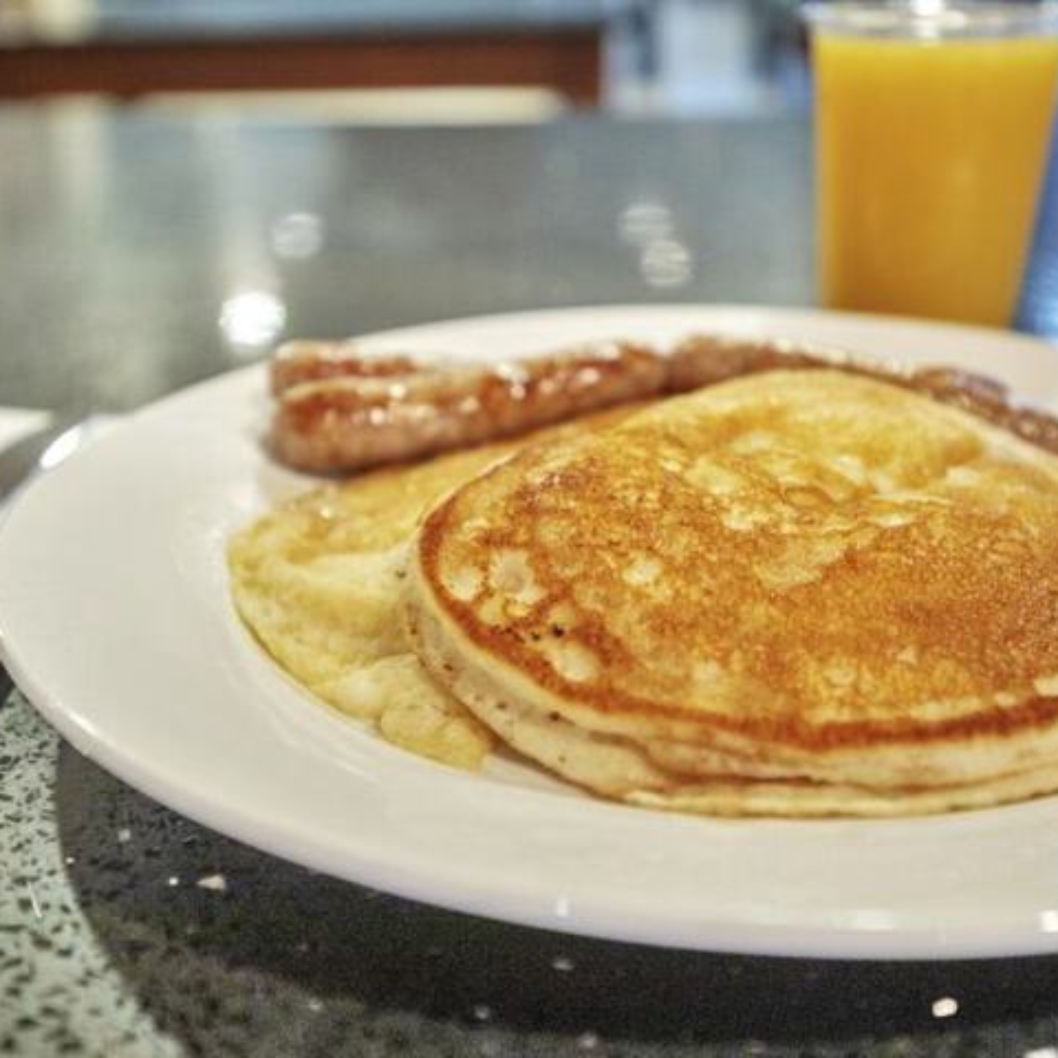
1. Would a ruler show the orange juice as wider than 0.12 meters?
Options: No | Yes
No
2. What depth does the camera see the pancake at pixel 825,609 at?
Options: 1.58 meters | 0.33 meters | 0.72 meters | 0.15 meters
0.33 meters
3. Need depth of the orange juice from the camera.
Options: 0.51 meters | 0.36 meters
0.51 meters
